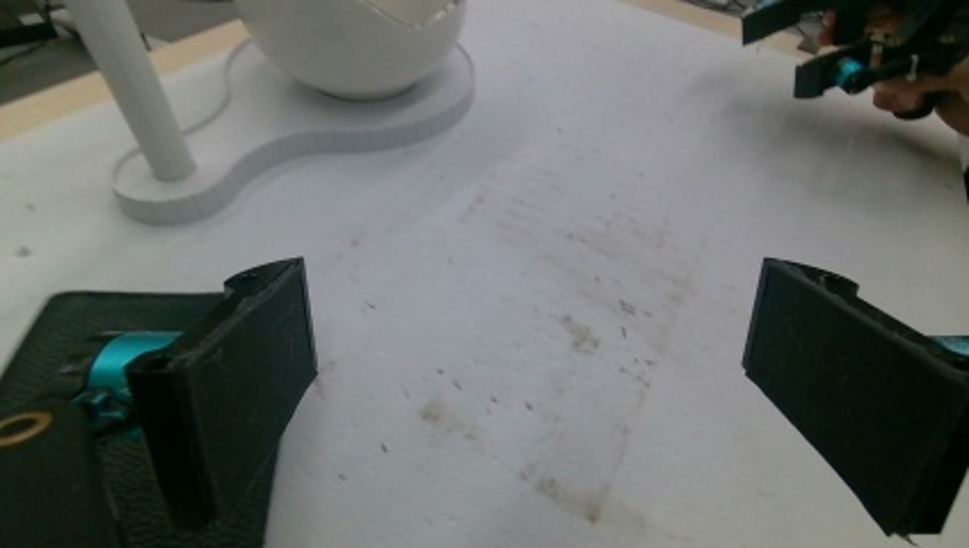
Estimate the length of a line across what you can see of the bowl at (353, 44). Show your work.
True span ≈ 10.5 cm
Edge pixels: (263, 50), (449, 50)
Span in pixels = 449 - 263 = 186 px
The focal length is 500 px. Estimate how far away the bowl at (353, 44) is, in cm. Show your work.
Depth = focal length × true span / span in pixels = 500 × 10.5 / 186 = 28.2 cm
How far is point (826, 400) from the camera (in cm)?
8.0
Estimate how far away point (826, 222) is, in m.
0.299
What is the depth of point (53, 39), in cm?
158.9
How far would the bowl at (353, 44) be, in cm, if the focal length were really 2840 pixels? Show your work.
Depth = focal length × true span / span in pixels = 2840 × 10.5 / 186 = 160.3 cm
